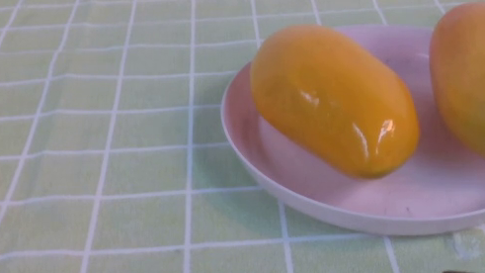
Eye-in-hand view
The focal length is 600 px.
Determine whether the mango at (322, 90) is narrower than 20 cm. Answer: yes
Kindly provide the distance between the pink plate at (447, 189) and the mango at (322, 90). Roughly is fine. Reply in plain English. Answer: I get 8 cm.
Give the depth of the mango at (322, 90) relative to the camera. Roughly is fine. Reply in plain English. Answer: Maybe 30 cm.
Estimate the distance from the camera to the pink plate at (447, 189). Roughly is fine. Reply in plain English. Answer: Around 31 cm.
